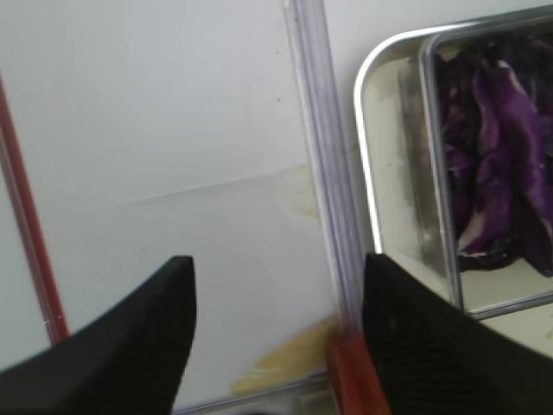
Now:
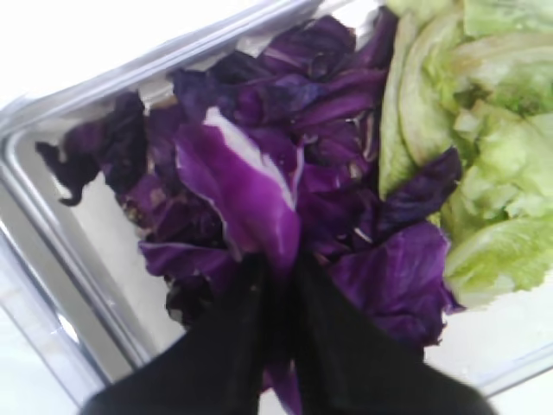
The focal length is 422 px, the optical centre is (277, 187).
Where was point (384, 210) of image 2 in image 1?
out of view
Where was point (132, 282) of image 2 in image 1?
[387, 176]
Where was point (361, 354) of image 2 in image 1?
on the gripper
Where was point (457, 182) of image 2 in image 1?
out of view
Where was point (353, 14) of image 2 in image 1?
out of view
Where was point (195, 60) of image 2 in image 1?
[508, 32]
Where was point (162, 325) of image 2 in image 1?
[394, 213]
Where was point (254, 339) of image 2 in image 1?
on the gripper
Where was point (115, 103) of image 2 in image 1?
[471, 42]
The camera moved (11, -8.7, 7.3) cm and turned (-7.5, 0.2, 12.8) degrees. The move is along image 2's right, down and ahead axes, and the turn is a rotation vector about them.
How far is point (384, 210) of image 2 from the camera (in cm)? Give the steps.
Same point in image 1: out of view, so can't triangulate
Depth by eye: about 14.5 cm
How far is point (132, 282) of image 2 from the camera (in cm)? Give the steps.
Same point in image 1: (387, 176)
Lens distortion: small
With the camera's turn undone = (387, 176) rotated by (7.5, -0.2, -12.8) degrees = (376, 96)
Parallax in x = 376 - 132 = 244 px
Pixels from centre = 376 - 277 = 99 px
Depth = (focal length * move right - pixels from centre * move ahead) / parallax = (422 * 11 - 99 * 7.3) / 244 = (4642 - 722.7) / 244 = 3919.3 / 244 = 16.1 cm
